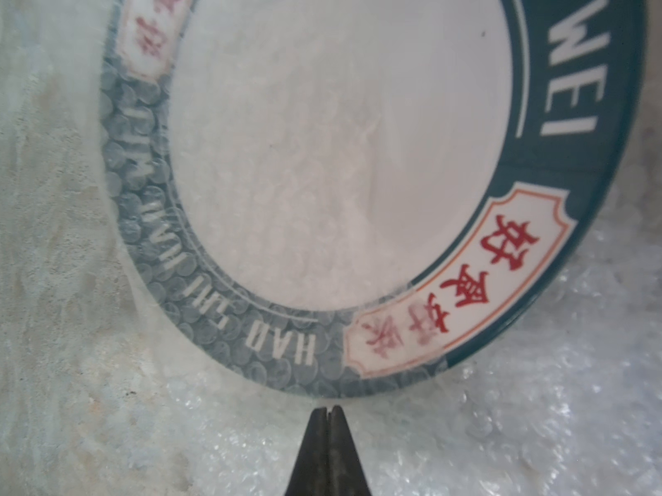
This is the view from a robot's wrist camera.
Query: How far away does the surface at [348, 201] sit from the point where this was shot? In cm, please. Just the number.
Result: 10.0
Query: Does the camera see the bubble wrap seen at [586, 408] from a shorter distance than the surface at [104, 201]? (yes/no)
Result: yes
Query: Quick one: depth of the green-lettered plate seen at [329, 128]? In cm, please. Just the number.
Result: 9.9
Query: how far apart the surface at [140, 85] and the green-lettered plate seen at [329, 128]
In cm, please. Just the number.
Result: 9.5
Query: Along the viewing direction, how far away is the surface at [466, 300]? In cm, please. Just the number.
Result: 8.8
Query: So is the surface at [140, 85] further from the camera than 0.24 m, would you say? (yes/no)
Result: no
